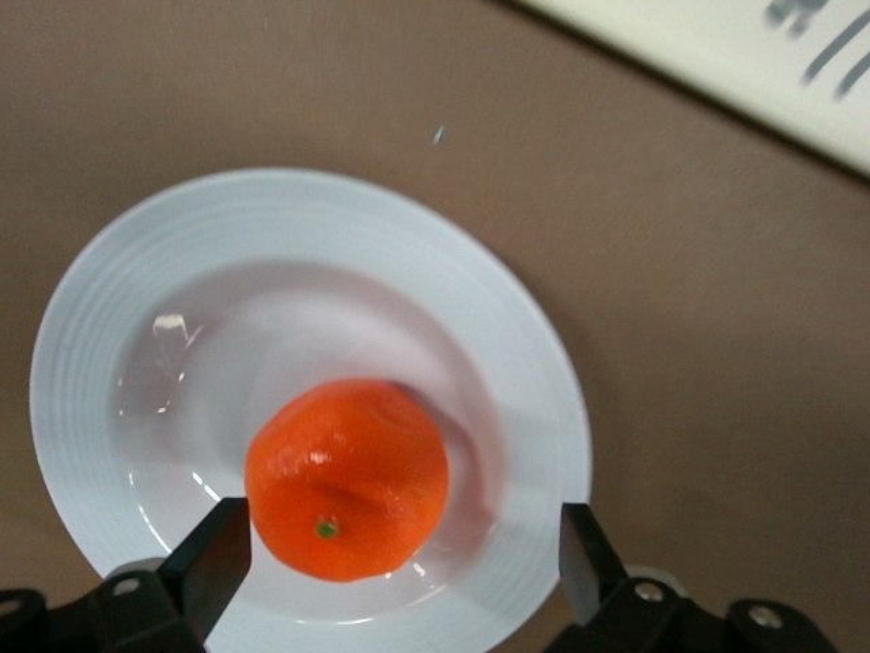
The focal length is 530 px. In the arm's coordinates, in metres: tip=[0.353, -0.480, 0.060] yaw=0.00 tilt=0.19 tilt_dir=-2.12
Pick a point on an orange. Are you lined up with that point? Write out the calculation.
Orange: pixel (345, 470)
Going straight down, the gripper lands at: (412, 508)
Error right in the image ≈ -0.020 m
Error up in the image ≈ 0.016 m
Image right, in the arm's axes = (cos(yaw), sin(yaw)) = (cos(0.00), sin(0.00)) = (1.000, 0.000)
Image up, in the arm's axes = (-sin(yaw), cos(yaw)) = (0.000, 1.000)
Move = error right × image right + error up × image up = -0.020 × (1.000, 0.000) + 0.016 × (0.000, 1.000) = (-0.020, 0.016) m
New position = tip + move = (0.353, -0.480) + (-0.020, 0.016) = (0.333, -0.464) m
Length of the move = √((-0.020)² + 0.016²) = 0.026 m
Lined up (within 0.02 m)? 0.026 ≥ 0.02, so no
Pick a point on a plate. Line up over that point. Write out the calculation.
Plate: pixel (242, 289)
Going straight down, the gripper lands at: (412, 508)
Error right in the image ≈ -0.069 m
Error up in the image ≈ 0.068 m
Image right, in the arm's axes = (cos(yaw), sin(yaw)) = (cos(0.00), sin(0.00)) = (1.000, 0.000)
Image up, in the arm's axes = (-sin(yaw), cos(yaw)) = (0.000, 1.000)
Move = error right × image right + error up × image up = -0.069 × (1.000, 0.000) + 0.068 × (0.000, 1.000) = (-0.069, 0.068) m
New position = tip + move = (0.353, -0.480) + (-0.069, 0.068) = (0.284, -0.412) m
Length of the move = √((-0.069)² + 0.068²) = 0.097 m
Already lined up (within 0.02 m)? 0.097 ≥ 0.02, so no
